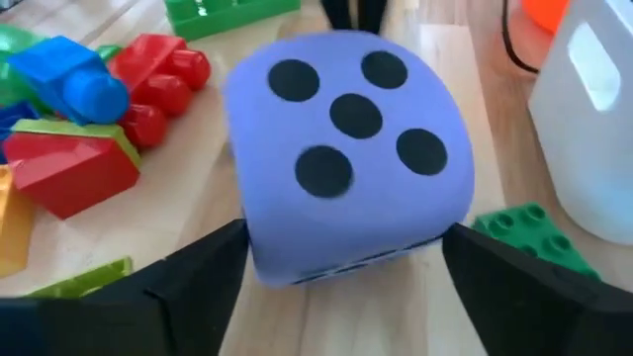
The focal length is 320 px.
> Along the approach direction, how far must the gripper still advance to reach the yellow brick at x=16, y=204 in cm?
6.3
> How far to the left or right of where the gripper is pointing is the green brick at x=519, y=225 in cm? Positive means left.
-8.3
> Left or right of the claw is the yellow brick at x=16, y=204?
left
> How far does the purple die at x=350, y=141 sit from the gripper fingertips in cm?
3.2
